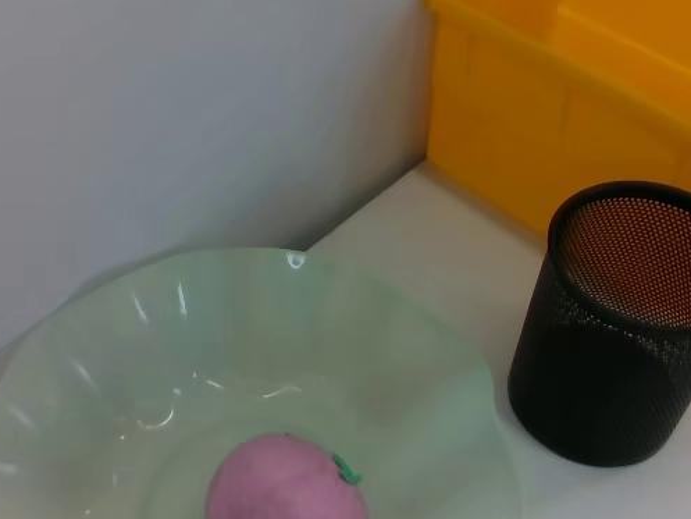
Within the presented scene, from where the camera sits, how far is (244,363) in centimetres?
40.7

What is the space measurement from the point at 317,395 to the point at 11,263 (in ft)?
0.494

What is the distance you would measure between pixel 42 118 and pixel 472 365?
0.201 m

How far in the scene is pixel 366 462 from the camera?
38.2 centimetres

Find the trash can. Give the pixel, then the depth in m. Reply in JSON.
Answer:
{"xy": [586, 78], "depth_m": 0.398}

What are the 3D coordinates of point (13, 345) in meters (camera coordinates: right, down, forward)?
(-0.145, 0.038, 0.368)

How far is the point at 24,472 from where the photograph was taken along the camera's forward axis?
0.340 m

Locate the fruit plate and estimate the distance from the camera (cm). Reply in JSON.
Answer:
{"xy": [100, 356], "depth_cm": 37.2}

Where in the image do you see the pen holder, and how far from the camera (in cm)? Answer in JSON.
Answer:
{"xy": [627, 330], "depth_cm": 32.0}

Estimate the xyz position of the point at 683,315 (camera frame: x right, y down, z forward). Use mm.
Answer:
(154, 26, 394)

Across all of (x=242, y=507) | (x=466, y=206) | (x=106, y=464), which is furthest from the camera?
(x=466, y=206)

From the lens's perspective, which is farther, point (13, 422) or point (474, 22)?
point (474, 22)

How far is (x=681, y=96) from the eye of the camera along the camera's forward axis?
1.659 feet

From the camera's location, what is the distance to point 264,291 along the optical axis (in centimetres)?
39.7

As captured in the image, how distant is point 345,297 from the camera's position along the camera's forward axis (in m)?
0.394

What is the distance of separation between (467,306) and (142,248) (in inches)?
6.81

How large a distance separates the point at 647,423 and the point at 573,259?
0.080 metres

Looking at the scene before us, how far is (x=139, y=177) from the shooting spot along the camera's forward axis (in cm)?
36.9

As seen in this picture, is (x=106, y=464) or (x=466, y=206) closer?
(x=106, y=464)

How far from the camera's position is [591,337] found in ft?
1.097
